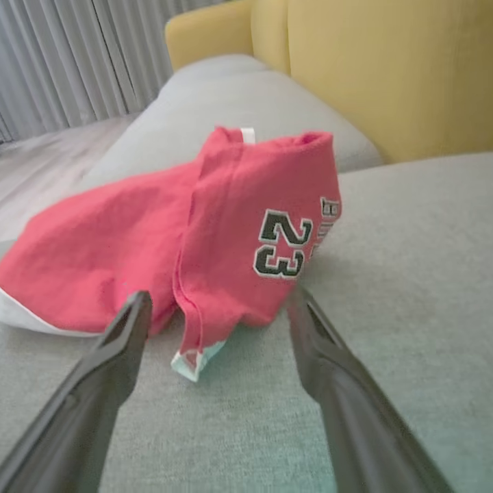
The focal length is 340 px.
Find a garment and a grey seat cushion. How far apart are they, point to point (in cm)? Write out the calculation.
Garment: pixel (200, 233), depth: about 17.3 cm
Grey seat cushion: pixel (477, 278), depth: about 19.4 cm
Difference in the image plane: about 16.2 cm
Depth difference = 19.4 - 17.3 = 2.1 cm
Straight-line distance = sqrt(difference in the image plane^2 + depth difference^2) = sqrt(16.2^2 + 2.1^2) = 16.3 cm
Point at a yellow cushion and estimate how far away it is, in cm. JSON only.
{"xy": [273, 57], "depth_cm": 148.1}
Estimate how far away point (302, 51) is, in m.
1.088
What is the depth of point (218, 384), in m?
0.169
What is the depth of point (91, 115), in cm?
330.2
